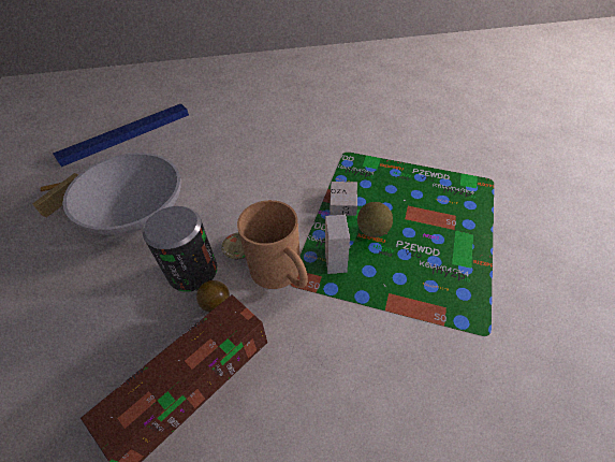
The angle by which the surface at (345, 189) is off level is 0 degrees.
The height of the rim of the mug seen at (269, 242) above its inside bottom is 98 millimetres.
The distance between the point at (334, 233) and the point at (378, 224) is 94 millimetres.
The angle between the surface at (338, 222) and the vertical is 90 degrees.
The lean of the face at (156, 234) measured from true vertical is 90 degrees.
